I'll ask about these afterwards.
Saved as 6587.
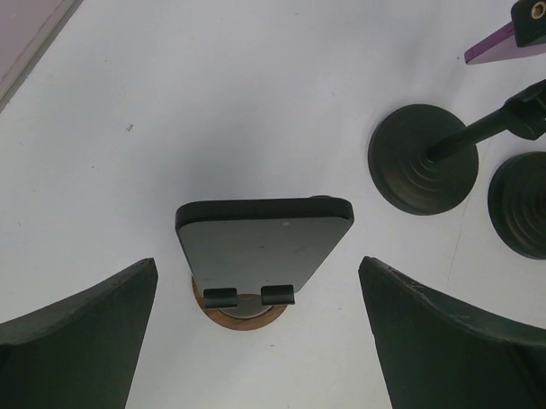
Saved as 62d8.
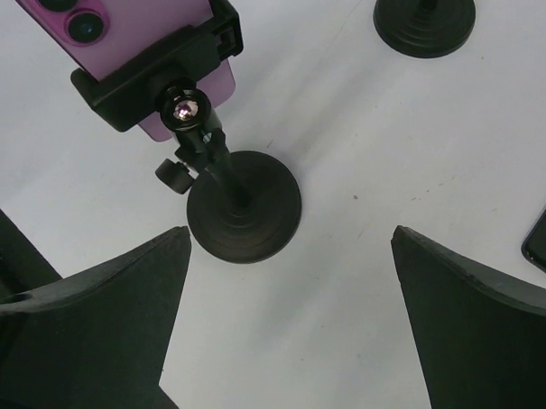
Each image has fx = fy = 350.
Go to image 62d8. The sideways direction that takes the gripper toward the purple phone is left.
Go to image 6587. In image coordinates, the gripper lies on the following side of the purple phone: left.
